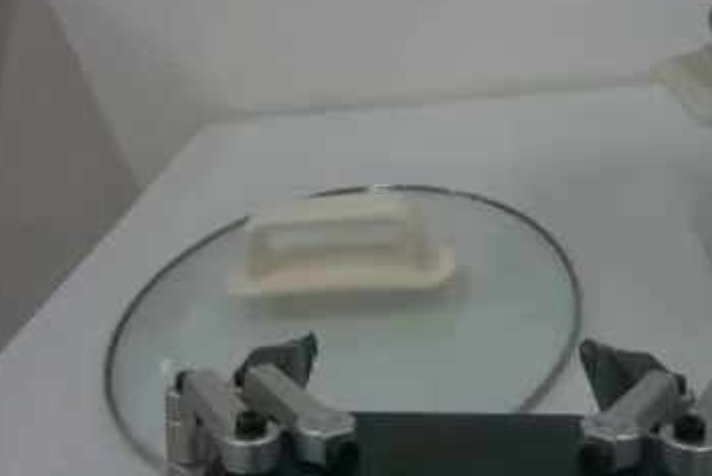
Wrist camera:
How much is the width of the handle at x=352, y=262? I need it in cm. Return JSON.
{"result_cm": 5.7}
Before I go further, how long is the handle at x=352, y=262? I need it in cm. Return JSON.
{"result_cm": 11.4}
